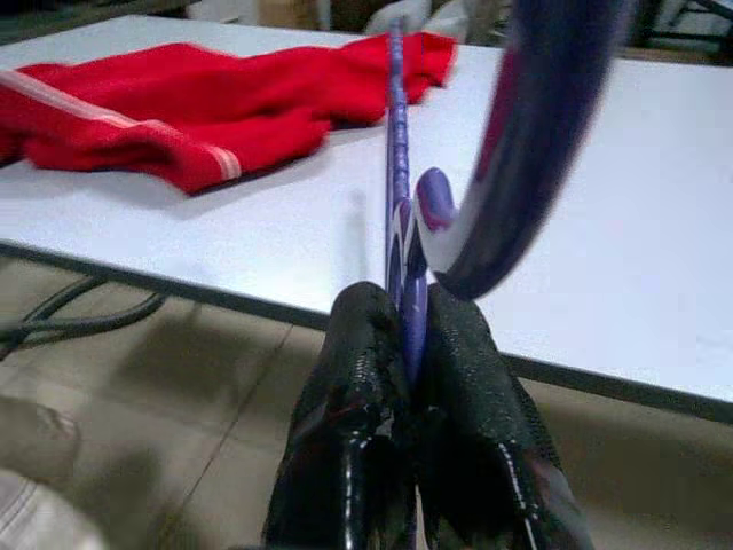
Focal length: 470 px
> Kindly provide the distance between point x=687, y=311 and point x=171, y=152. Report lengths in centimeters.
35.5
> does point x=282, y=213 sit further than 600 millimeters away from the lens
nope
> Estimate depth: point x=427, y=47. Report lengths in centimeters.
63.0
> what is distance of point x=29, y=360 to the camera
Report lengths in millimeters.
1066
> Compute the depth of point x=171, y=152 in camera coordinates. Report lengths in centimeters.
34.5
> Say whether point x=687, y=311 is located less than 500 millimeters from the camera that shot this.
yep
